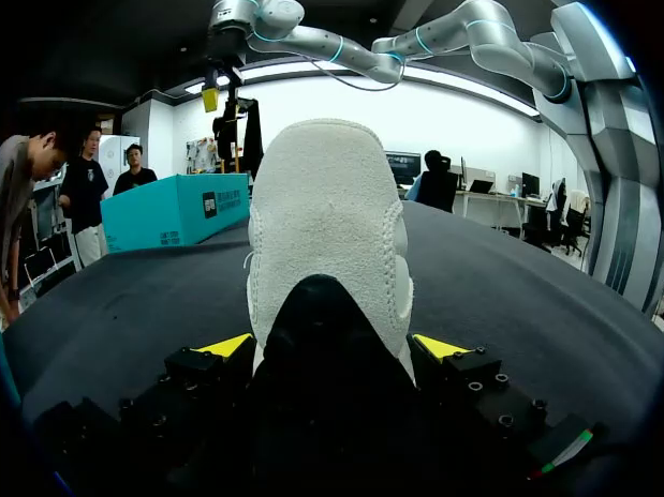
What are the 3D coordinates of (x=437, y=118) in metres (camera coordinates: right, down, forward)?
(1.588, -1.995, 2.765)

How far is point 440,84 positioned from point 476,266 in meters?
3.70

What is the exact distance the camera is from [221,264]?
0.29 m

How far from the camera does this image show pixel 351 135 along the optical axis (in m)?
0.07

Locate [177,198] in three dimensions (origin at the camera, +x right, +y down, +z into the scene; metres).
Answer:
(-0.275, -0.090, 0.329)

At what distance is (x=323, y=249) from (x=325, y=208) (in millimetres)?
14

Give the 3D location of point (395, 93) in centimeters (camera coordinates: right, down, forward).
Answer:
(92.0, -228.7, 267.2)

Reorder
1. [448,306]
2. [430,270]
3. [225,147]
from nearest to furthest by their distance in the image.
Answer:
[448,306], [430,270], [225,147]

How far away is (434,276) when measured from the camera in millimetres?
226

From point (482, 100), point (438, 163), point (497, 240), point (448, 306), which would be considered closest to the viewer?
point (448, 306)

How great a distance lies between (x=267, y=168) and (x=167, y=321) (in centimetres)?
16.9

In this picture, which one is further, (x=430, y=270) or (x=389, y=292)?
(x=430, y=270)

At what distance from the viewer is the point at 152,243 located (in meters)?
0.35

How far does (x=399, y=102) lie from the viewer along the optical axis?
2.71m

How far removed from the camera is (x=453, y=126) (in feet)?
9.16

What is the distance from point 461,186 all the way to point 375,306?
11.535 ft

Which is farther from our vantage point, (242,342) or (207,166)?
(207,166)

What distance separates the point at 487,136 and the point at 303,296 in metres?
4.25

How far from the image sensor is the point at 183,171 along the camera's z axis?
2.95 meters

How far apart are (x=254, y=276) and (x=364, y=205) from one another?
0.158 ft

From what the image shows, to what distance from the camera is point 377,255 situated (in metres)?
0.08

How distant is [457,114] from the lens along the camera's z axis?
2722 millimetres

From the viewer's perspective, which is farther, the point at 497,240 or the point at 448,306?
the point at 497,240
